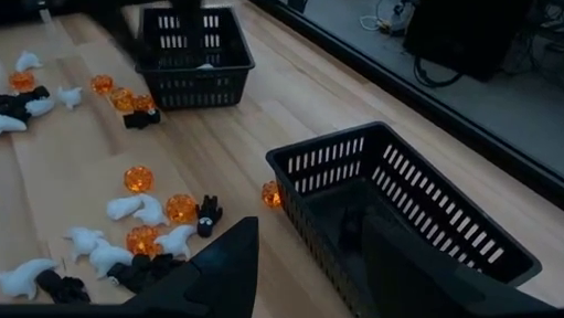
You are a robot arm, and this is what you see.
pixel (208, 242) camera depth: 10.4 in
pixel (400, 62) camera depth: 93.6 in
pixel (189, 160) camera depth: 12.9 in
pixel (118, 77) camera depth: 16.3 in
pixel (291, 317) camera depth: 9.0 in
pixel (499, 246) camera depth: 9.2 in
